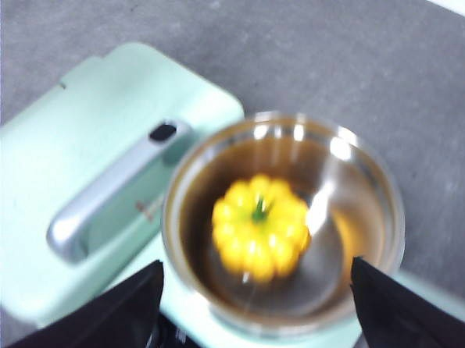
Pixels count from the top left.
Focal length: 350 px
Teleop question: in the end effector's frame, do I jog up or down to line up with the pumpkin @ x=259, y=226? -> Down.
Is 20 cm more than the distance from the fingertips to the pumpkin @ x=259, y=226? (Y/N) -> Y.
